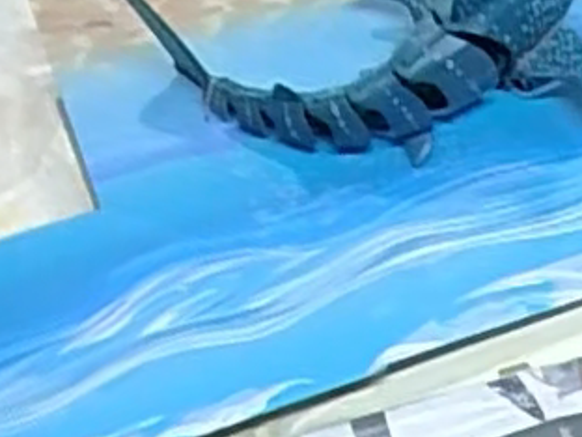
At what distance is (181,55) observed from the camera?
24.44 inches

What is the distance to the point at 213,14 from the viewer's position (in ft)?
2.233

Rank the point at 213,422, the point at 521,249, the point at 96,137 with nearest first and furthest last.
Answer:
1. the point at 213,422
2. the point at 521,249
3. the point at 96,137

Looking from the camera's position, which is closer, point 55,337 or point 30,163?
point 55,337

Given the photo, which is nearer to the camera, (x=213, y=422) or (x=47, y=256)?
(x=213, y=422)

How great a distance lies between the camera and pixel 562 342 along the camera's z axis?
525mm

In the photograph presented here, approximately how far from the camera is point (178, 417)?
0.503 metres

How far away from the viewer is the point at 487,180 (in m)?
0.585

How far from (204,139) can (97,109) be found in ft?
0.196

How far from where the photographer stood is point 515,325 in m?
0.529

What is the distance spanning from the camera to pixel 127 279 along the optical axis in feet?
1.830

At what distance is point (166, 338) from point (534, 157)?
202 millimetres

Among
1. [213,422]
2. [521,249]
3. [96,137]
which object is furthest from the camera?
[96,137]

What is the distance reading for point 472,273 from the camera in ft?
1.781

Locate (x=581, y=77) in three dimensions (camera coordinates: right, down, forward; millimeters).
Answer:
(149, -73, 607)

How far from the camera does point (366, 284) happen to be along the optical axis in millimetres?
541

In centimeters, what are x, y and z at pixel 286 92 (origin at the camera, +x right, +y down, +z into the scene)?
(-0.2, -6.1, 58.7)

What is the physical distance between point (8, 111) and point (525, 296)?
0.971 ft

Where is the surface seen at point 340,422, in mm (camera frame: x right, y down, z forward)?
(21, 86, 509)

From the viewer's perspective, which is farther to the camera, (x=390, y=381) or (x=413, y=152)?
(x=413, y=152)

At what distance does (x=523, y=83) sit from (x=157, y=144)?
0.188 meters

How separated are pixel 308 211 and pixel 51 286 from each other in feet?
0.393

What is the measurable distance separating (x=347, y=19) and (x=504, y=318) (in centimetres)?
21.6
